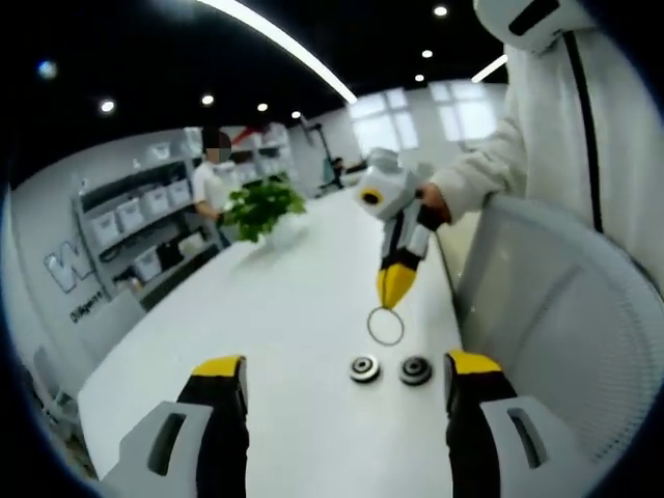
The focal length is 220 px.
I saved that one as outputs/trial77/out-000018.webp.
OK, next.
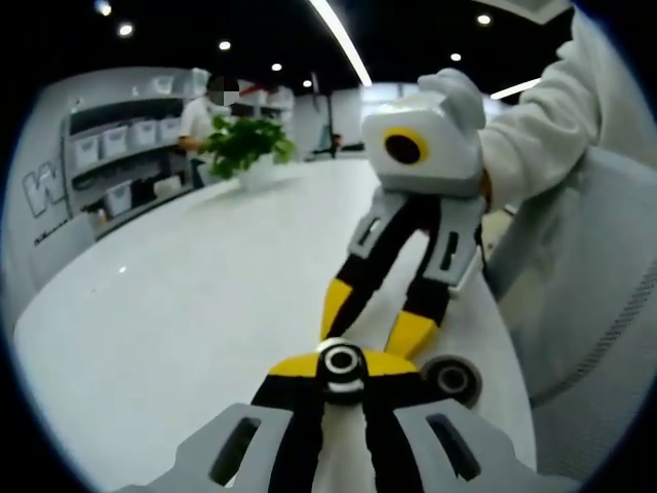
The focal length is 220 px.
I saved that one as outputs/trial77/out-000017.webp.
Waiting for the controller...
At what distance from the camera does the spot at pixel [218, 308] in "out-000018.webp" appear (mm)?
about 577 mm
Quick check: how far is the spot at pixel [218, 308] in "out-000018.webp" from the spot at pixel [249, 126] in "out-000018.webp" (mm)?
about 4347 mm
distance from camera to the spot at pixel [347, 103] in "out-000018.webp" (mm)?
about 4519 mm
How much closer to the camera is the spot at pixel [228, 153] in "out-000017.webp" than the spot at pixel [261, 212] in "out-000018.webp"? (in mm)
200 mm
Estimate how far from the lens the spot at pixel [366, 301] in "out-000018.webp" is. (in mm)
about 424 mm
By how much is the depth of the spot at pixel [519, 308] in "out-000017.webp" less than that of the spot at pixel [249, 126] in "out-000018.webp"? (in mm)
3470 mm
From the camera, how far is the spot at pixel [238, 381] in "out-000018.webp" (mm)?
about 79 mm
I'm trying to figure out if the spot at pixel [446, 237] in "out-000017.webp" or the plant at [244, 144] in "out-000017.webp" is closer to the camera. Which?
the spot at pixel [446, 237] in "out-000017.webp"
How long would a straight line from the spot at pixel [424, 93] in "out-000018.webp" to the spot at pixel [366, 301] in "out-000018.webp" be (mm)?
about 5506 mm
